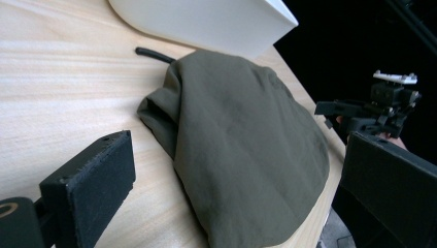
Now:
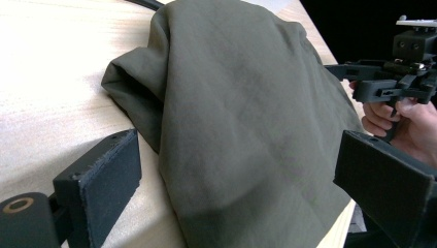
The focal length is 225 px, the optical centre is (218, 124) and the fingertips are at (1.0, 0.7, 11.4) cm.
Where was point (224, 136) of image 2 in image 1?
[219, 144]
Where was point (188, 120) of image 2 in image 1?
[195, 132]
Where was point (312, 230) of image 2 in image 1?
[287, 218]
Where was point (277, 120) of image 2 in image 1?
[254, 134]
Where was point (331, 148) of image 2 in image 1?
[298, 157]
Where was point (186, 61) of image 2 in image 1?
[192, 96]
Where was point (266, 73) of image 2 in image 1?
[245, 103]
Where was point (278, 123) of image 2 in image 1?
[255, 136]
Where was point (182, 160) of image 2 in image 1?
[192, 158]
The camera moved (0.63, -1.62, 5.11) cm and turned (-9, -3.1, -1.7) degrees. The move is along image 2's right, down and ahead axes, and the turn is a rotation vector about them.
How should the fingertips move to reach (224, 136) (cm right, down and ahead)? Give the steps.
In image 1: (219, 144)
Lens distortion: small
Without the rotation = (219, 144) rotated by (9, 3.1, 1.7) degrees = (231, 109)
Parallax in y = 109 - 136 = -27 px
Pixels from centre = 109 - 124 = -15 px
Depth = (focal length * move down - pixels from centre * move ahead) / parallax = (225 * (-1.62) - (-15) * 5.11) / (-27) = (-364.5 - (-76.65)) / (-27) = -287.85 / (-27) = 10.7 cm
Right of the camera = (x - centre x) * depth / focal length = (224 - 218) * 10.7 / 225 = 0.3 cm
Down from the camera = (y - centre y) * depth / focal length = (136 - 124) * 10.7 / 225 = 0.6 cm
From the fingertips = (right, down, depth) - fingertips = (0.3, 0.6, 10.7) - (1.0, 0.7, 11.4) = (-0.7, -0.1, -0.7) cm
Between the fingers? yes
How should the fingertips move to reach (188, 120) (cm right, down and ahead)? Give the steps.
In image 1: (195, 132)
Lens distortion: small
Without the rotation = (195, 132) rotated by (9, 3.1, 1.7) degrees = (207, 96)
Parallax in y = 96 - 120 = -24 px
Pixels from centre = 96 - 124 = -28 px
Depth = (focal length * move down - pixels from centre * move ahead) / parallax = (225 * (-1.62) - (-28) * 5.11) / (-24) = (-364.5 - (-143.08)) / (-24) = -221.42 / (-24) = 9.2 cm
Right of the camera = (x - centre x) * depth / focal length = (188 - 218) * 9.2 / 225 = -1.2 cm
Down from the camera = (y - centre y) * depth / focal length = (120 - 124) * 9.2 / 225 = -0.2 cm
From the fingertips = (right, down, depth) - fingertips = (-1.2, -0.2, 9.2) - (1.0, 0.7, 11.4) = (-2.2, -0.9, -2.2) cm
Between the fingers? maybe
